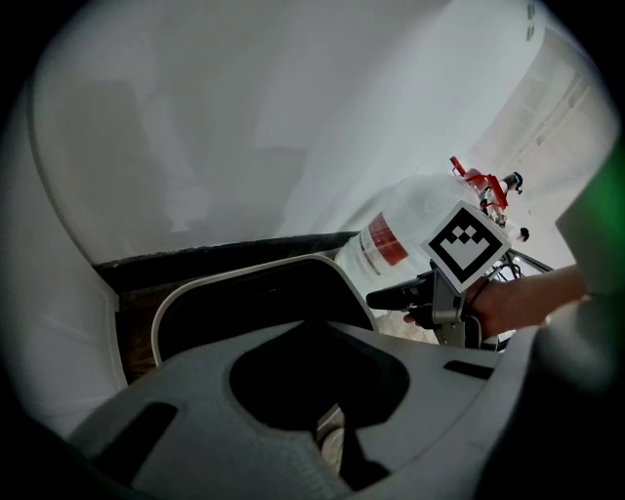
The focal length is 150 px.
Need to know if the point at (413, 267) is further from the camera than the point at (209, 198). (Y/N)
Y
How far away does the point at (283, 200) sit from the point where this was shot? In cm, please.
26.0
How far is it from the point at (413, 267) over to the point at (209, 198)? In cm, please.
42.5
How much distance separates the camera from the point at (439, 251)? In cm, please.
11.8
